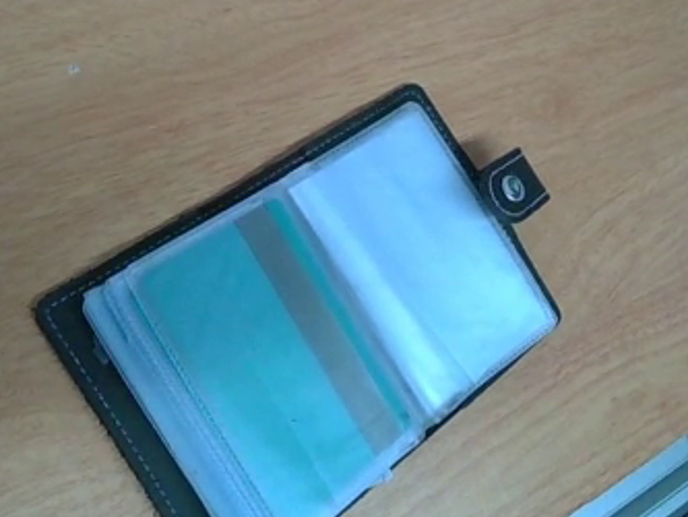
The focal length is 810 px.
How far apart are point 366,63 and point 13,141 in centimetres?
12.6

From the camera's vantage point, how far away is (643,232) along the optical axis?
336mm

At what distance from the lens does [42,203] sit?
23.4cm

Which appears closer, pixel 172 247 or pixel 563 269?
pixel 172 247

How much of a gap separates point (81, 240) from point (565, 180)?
0.188 m

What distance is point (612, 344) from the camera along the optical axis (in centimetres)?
31.9

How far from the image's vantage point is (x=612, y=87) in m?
0.344

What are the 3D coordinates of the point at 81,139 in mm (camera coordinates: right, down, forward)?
(-80, -36, 241)

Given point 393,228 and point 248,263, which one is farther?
point 393,228

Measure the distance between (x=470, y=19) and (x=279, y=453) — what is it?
0.183m

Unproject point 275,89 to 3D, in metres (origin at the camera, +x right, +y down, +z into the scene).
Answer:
(-0.023, -0.058, 0.273)

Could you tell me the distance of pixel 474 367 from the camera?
278 millimetres

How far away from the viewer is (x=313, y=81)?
28.0cm

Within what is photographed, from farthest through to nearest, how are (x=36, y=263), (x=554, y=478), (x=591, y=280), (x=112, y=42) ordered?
1. (x=591, y=280)
2. (x=554, y=478)
3. (x=112, y=42)
4. (x=36, y=263)

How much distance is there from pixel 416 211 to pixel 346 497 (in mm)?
95

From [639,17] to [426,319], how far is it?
0.187m

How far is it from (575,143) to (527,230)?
0.047 m

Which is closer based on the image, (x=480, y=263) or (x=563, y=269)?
(x=480, y=263)

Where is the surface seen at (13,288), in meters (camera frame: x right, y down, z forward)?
(-0.093, 0.008, 0.226)

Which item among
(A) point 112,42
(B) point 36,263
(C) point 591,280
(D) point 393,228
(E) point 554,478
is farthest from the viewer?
(C) point 591,280

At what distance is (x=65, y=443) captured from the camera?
0.742ft

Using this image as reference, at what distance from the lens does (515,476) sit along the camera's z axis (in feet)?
0.949

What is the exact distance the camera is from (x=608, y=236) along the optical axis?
32.8 centimetres
